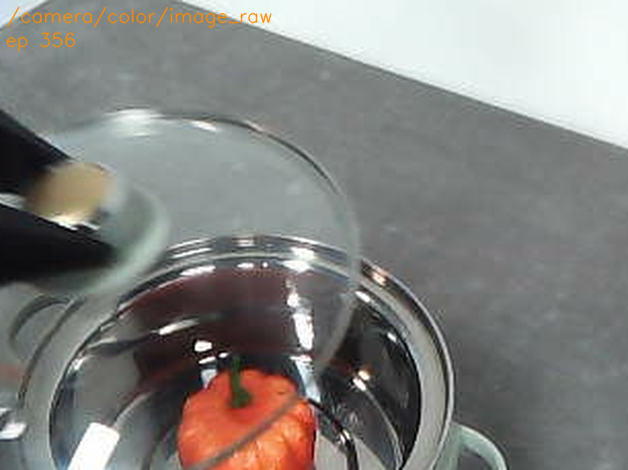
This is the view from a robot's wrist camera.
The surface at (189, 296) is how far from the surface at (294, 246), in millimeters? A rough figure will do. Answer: 75 millimetres.
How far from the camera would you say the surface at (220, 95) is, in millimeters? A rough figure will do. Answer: 955 millimetres.
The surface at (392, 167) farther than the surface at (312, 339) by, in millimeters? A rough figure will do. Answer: 292 millimetres.
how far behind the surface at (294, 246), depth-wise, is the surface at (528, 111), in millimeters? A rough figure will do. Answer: 347 millimetres.
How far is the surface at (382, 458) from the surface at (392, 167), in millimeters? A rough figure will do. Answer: 350 millimetres.
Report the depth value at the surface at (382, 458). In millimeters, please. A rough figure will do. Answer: 575 millimetres.
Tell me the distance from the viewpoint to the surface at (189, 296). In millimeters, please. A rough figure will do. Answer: 583 millimetres.
